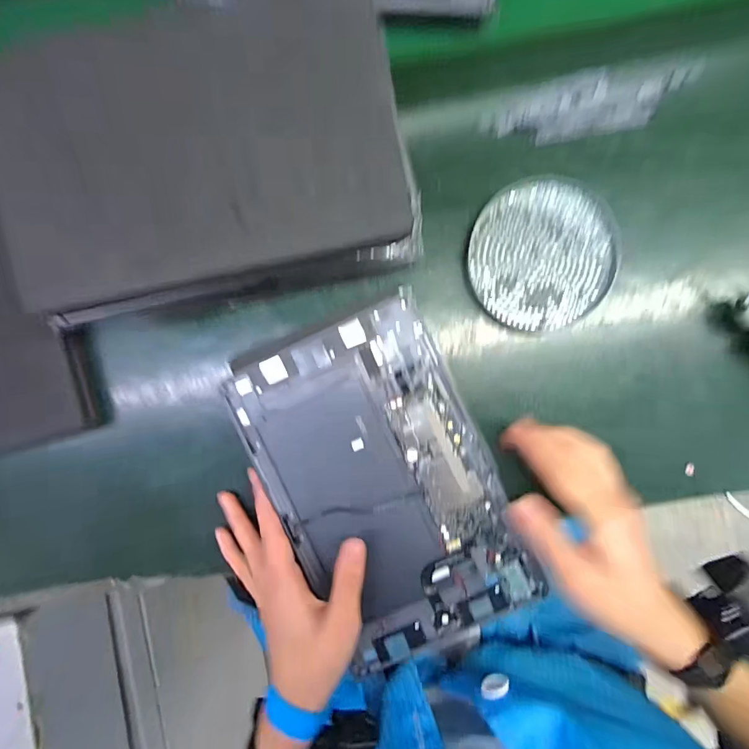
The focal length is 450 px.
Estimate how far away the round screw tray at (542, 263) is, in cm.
36.0
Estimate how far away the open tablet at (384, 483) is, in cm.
35.6
